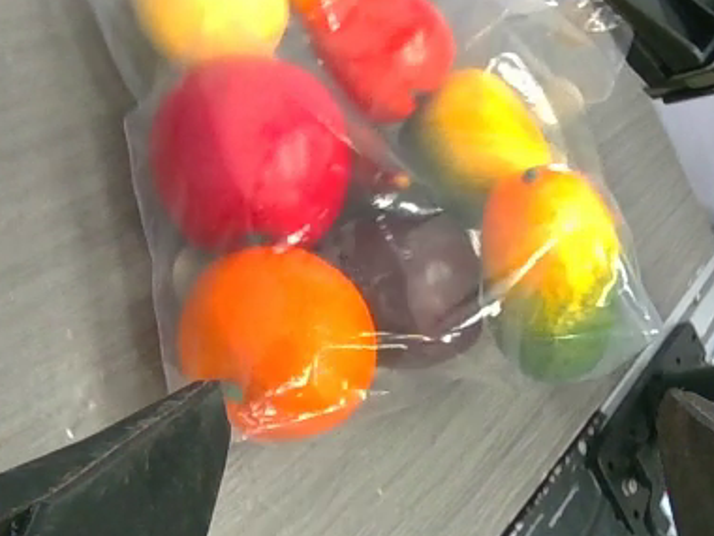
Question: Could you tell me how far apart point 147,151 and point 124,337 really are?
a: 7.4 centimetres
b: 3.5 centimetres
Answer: a

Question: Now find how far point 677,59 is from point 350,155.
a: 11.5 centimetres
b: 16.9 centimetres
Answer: b

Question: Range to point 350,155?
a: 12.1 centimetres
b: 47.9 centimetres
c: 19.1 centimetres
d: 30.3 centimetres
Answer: d

